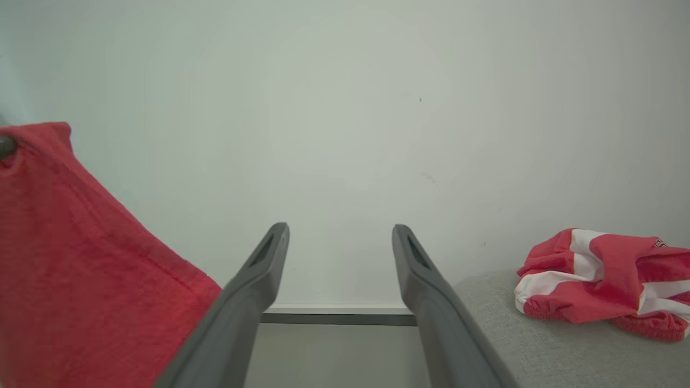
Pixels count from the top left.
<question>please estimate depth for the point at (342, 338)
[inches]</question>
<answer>It's about 29.2in away.</answer>
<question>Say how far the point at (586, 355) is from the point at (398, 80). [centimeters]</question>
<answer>About 51.4cm.</answer>
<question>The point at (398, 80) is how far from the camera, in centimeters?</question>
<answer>The depth is 52.5cm.</answer>
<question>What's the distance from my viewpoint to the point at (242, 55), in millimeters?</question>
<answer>547mm or so.</answer>
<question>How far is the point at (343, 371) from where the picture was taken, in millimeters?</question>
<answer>About 648mm from the camera.</answer>
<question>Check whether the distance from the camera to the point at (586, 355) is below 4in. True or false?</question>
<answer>false</answer>
